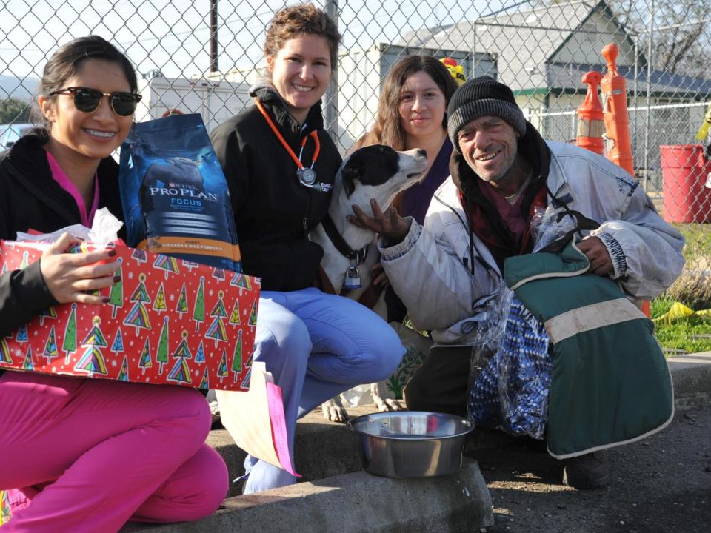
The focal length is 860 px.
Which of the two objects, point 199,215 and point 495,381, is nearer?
point 199,215

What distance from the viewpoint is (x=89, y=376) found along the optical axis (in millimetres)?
2016

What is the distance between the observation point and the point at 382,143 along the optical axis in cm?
434

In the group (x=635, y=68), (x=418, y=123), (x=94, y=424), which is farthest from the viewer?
(x=635, y=68)

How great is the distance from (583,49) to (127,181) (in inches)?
994

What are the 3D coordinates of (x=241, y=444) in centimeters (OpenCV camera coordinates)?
(-39, 61, 293)

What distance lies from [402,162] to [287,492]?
56.3 inches

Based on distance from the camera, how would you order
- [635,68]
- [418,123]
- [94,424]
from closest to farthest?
[94,424] < [418,123] < [635,68]

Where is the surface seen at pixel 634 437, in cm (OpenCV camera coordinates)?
(100, 61, 314)

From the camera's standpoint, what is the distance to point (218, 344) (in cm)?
228

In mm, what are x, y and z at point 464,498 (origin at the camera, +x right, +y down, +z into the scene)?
(365, 782, 2913)

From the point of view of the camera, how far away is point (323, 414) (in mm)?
3548

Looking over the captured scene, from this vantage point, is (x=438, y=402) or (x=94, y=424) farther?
(x=438, y=402)

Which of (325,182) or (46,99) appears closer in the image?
(46,99)

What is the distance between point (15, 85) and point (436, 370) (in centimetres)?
215

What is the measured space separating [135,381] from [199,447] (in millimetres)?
373

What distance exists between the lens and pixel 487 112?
3.46 m

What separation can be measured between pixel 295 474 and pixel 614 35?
450 centimetres

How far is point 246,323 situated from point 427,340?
1.76 meters

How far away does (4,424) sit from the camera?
213 centimetres

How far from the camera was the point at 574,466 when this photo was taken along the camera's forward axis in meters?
3.28

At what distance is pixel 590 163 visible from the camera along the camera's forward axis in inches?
141

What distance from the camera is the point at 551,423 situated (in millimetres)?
3094
